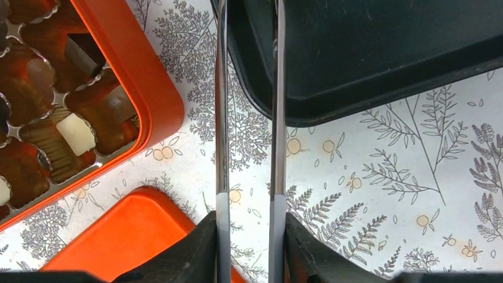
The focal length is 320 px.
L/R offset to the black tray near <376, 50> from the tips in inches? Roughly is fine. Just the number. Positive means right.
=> 3
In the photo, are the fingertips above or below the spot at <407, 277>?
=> above
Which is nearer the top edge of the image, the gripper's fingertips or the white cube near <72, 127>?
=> the white cube near <72, 127>
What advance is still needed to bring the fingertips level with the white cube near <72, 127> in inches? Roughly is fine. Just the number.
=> 3
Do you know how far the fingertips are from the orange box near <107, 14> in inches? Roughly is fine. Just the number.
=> 6
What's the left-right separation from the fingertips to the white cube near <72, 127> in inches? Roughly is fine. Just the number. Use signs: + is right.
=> -5
